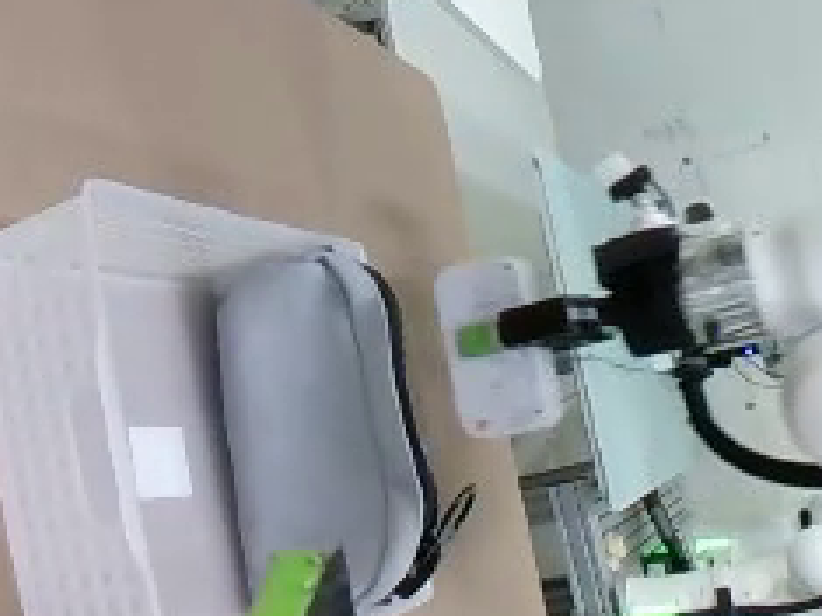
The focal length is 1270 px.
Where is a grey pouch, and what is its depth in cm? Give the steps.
Pixel: (316, 418)
Opposite edges: (311, 255), (369, 604)
Span in the image = sqrt((369 - 311)**2 + (604 - 255)**2) = 354 px
Actual span ~ 18.6 cm
Distance from the camera = focal length * actual span / span in the image = 1270 * 18.6 / 354 = 66.7 cm
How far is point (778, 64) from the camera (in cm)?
376.4
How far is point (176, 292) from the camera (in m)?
0.65
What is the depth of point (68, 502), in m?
0.46
